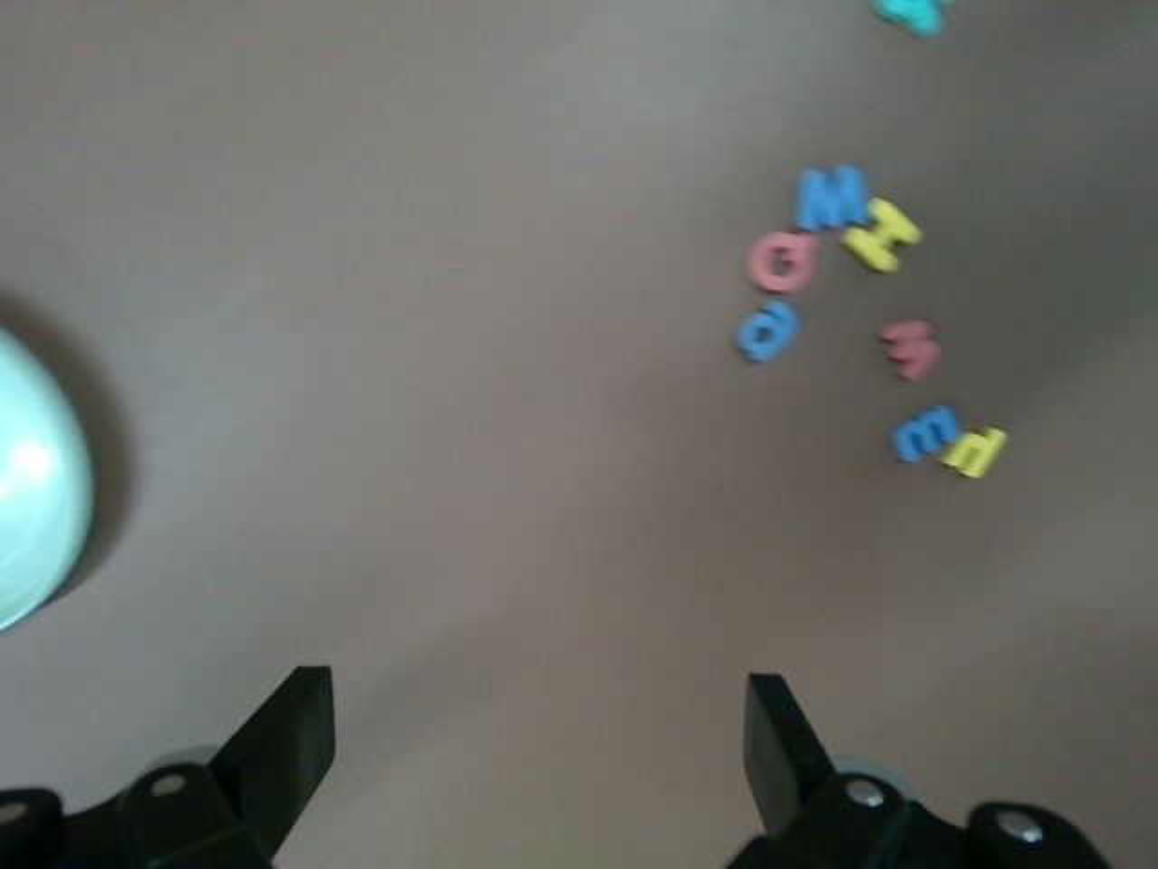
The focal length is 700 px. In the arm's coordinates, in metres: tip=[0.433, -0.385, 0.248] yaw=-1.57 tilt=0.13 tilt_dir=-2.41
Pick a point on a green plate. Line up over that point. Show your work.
Green plate: pixel (46, 471)
Where the gripper would land: (529, 468)
Error right in the image ≈ -0.263 m
Error up in the image ≈ 0.010 m
Image right, in the arm's axes = (cos(yaw), sin(yaw)) = (cos(-1.57), sin(-1.57)) = (0.001, -1.000)
Image up, in the arm's axes = (-sin(yaw), cos(yaw)) = (1.000, 0.001)
Move = error right × image right + error up × image up = -0.263 × (0.001, -1.000) + 0.010 × (1.000, 0.001) = (0.010, 0.263) m
Goal = tip + move = (0.433, -0.385) + (0.010, 0.263) = (0.443, -0.122) m
Length of the move = √(0.010² + 0.263²) = 0.263 m
Lined up already (within 0.02 m)? 0.263 ≥ 0.02, so no
